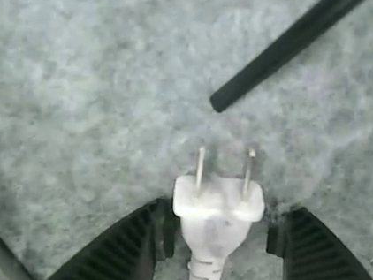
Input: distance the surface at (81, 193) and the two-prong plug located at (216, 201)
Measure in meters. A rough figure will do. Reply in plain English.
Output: Measured point to point, the surface at (81, 193) and the two-prong plug located at (216, 201) are 0.04 meters apart.
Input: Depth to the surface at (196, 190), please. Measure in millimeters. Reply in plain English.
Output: The distance between the lens and the surface at (196, 190) is 113 millimeters.
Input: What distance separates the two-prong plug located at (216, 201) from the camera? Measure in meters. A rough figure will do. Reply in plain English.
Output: The camera is separated from the two-prong plug located at (216, 201) by 0.11 meters.
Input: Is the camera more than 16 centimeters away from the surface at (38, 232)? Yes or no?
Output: No
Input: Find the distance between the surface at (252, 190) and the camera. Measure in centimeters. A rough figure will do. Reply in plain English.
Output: The distance between the lens and the surface at (252, 190) is 12 centimeters.
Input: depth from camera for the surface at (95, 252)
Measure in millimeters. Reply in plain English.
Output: The depth of the surface at (95, 252) is 98 millimeters.
